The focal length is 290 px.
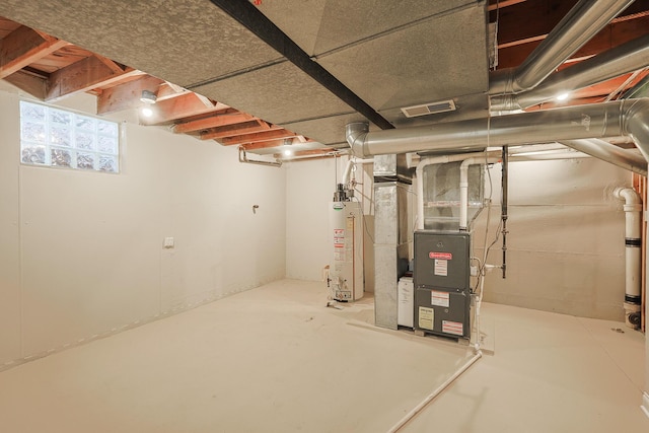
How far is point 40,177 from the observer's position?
251cm

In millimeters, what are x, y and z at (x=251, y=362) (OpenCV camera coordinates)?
(-623, 1255, 2488)

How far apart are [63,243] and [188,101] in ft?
5.71

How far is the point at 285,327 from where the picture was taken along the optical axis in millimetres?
3244

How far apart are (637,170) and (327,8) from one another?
3.05 metres

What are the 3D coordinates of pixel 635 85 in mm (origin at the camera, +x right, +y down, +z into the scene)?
(2502, -1053, 2330)

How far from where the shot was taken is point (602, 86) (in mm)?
2367

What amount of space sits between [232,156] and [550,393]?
14.5 ft

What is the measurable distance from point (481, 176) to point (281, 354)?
2655 millimetres

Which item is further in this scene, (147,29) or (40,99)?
(40,99)

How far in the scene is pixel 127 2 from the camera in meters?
1.03

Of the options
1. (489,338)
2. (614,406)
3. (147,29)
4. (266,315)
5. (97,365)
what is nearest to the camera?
(147,29)

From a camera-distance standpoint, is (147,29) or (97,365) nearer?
(147,29)

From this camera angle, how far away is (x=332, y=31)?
1.28 meters

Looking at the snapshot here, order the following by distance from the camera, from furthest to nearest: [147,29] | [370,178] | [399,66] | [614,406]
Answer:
[370,178] → [614,406] → [399,66] → [147,29]

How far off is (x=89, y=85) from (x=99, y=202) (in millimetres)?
1200

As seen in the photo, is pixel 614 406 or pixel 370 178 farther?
pixel 370 178

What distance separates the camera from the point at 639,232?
311 centimetres

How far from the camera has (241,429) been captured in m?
1.73

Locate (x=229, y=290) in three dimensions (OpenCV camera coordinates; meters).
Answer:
(-1.44, 1.13, 4.40)

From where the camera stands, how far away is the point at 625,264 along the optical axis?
3.27 metres

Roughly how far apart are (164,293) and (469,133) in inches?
144

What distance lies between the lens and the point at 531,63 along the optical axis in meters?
1.45
